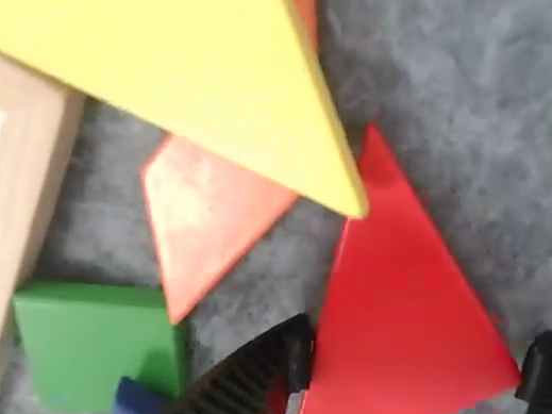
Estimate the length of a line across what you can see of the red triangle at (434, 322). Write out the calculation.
True size ≈ 4.1 cm
Endpoints: (324, 299), (502, 337)
Size in the image = sqrt((502 - 324)^2 + (337 - 299)^2) = 182 px
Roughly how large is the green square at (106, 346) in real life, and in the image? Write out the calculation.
True size ≈ 3.7 cm
Endpoints: (23, 346), (184, 346)
Size in the image = 184 - 23 = 161 px
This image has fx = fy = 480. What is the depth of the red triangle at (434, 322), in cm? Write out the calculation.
Distance = focal length * true size / size in the image = 480 * 4.1 / 182 = 10.8 cm
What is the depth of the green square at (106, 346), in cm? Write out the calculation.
Distance = focal length * true size / size in the image = 480 * 3.7 / 161 = 11.0 cm
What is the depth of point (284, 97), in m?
0.076
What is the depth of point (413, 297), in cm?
10.5
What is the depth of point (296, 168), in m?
0.079
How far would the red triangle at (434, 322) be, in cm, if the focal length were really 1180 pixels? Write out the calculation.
Distance = focal length * true size / size in the image = 1180 * 4.1 / 182 = 26.6 cm
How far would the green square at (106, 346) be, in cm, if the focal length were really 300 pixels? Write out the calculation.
Distance = focal length * true size / size in the image = 300 * 3.7 / 161 = 6.9 cm
